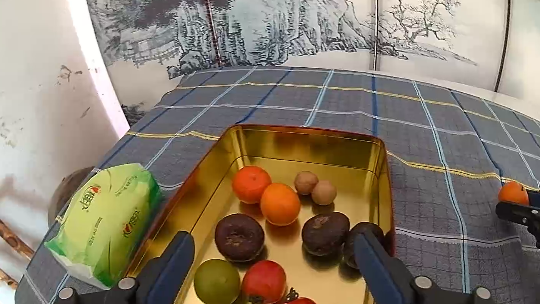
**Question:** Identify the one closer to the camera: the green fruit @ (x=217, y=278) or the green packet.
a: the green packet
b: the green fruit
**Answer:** b

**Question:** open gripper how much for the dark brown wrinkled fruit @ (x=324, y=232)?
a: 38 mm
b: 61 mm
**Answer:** a

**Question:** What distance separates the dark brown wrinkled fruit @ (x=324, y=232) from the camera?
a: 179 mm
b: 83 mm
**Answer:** a

